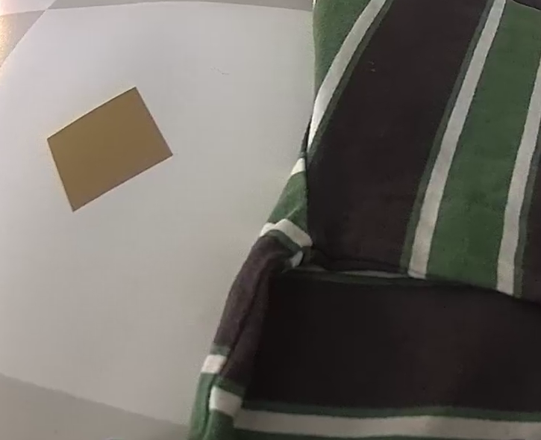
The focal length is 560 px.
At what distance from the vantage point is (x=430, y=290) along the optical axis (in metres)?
0.169

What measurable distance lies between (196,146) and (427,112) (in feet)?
0.293

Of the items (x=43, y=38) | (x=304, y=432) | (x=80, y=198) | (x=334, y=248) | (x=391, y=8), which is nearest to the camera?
(x=304, y=432)

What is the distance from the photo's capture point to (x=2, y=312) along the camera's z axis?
180 millimetres

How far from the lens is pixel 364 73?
0.706 ft

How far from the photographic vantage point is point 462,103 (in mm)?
212

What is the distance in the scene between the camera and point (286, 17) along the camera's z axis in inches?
9.99

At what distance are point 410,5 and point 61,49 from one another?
0.544 ft

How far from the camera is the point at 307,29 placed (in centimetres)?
24.8

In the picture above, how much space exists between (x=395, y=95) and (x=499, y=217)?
0.207 ft

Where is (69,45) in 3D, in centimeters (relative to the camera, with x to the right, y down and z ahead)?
(-10.0, -9.0, 25.7)

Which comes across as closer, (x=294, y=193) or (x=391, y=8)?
(x=294, y=193)

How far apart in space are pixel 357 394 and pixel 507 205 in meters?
0.087

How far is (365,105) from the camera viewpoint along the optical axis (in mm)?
208

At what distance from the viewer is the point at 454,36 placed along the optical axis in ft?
0.755

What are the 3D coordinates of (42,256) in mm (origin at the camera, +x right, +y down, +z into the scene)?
(-83, 11, 190)

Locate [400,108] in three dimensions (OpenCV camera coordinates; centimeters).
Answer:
(4.9, -4.4, 20.8)

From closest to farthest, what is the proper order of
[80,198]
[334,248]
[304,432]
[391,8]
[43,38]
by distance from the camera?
[304,432], [334,248], [80,198], [391,8], [43,38]

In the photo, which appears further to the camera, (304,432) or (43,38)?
(43,38)

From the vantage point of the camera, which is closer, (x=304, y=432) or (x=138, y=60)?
(x=304, y=432)

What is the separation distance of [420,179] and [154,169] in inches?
3.85

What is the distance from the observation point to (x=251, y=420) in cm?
15.1

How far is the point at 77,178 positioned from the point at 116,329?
66mm
